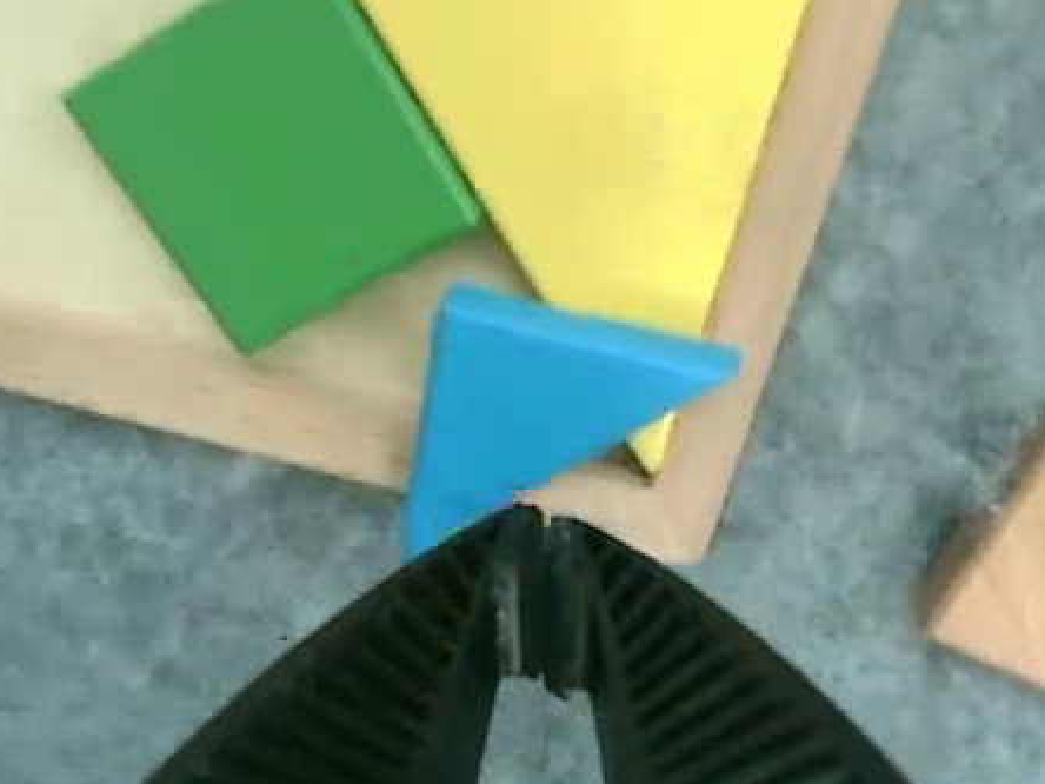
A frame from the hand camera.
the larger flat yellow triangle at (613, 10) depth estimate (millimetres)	115
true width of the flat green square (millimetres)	35
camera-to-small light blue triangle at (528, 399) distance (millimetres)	124
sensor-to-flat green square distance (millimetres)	119
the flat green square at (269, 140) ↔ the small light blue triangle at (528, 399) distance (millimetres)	41
